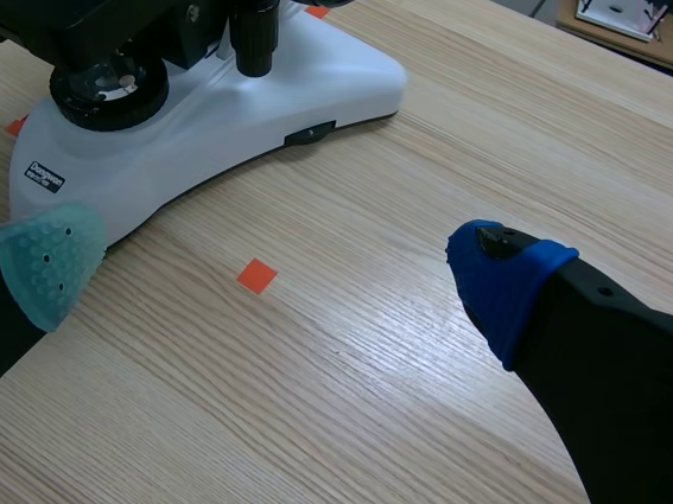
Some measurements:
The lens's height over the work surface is 11.1 in.
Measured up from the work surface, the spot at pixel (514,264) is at 7.9 in.
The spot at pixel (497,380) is 0.0 in above the work surface.
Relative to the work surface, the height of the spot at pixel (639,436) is 8.4 in.
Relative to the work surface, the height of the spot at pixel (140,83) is 3.5 in.
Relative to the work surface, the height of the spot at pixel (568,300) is 8.3 in.
